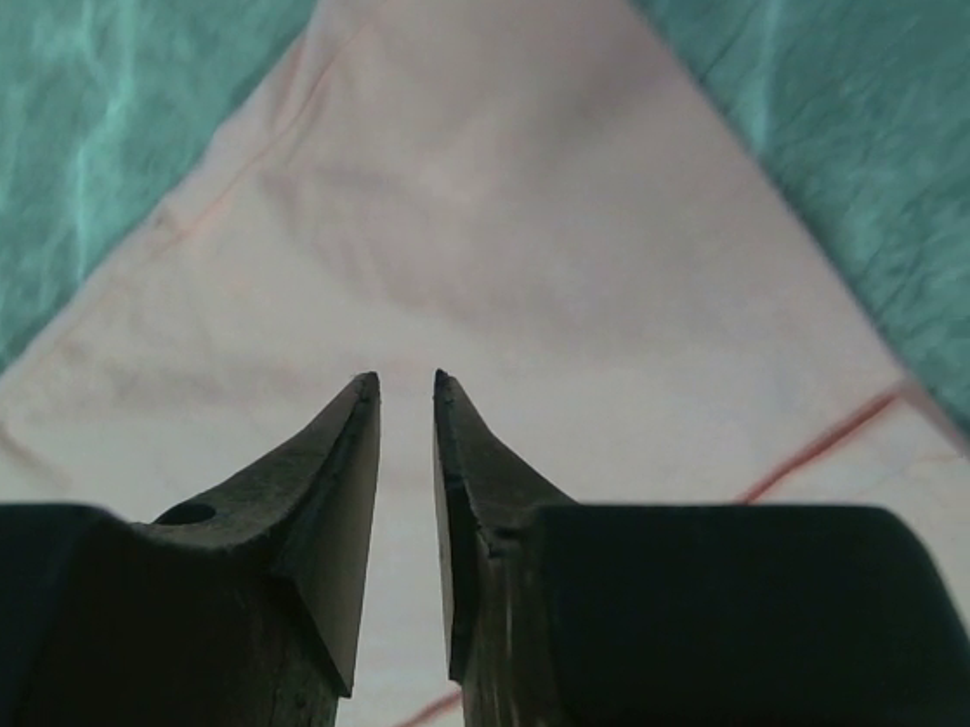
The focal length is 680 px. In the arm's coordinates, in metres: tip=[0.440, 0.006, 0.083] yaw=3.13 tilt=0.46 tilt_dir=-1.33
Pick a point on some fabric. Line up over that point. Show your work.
Fabric: at (478, 181)
Going straight down, the gripper lands at: (440, 277)
Offset right in the image ≈ 0.011 m
Offset up in the image ≈ 0.030 m
Image right, in the arm's axes = (cos(yaw), sin(yaw)) = (cos(3.13), sin(3.13)) = (-1.000, 0.012)
Image up, in the arm's axes = (-sin(yaw), cos(yaw)) = (-0.012, -1.000)
Move = offset right * image right + offset up * image up = 0.011 * (-1.000, 0.012) + 0.030 * (-0.012, -1.000) = (-0.011, -0.030) m
Target = tip + move = (0.440, 0.006) + (-0.011, -0.030) = (0.429, -0.024) m
Length of the move = sqrt((-0.011)^2 + (-0.030)^2) = 0.032 m
Lined up to begin with (within 0.02 m)? 0.032 >= 0.02, so no
